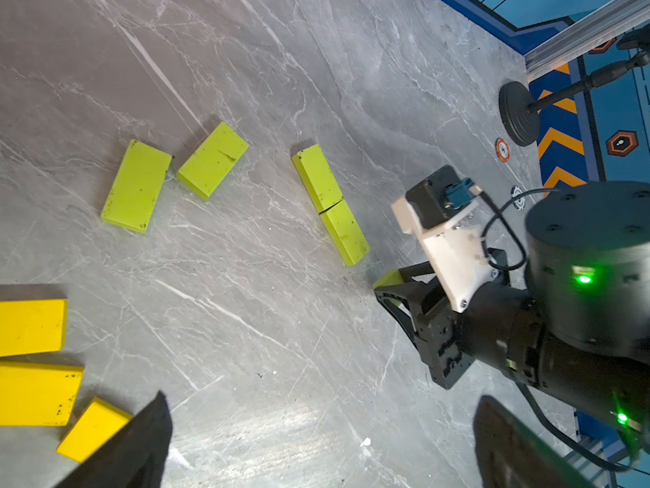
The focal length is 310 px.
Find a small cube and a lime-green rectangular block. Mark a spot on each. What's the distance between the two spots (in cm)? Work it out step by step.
Small cube: at (101, 421), depth: about 20.0 cm
Lime-green rectangular block: at (309, 161), depth: about 31.3 cm
Offset in the image plane: about 22.1 cm
Depth offset = 31.3 - 20.0 = 11.3 cm
Total distance = sqrt(offset in the image plane^2 + depth offset^2) = sqrt(22.1^2 + 11.3^2) = 24.8 cm
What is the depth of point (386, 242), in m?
0.370
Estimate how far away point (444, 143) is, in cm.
46.0
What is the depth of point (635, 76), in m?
0.554
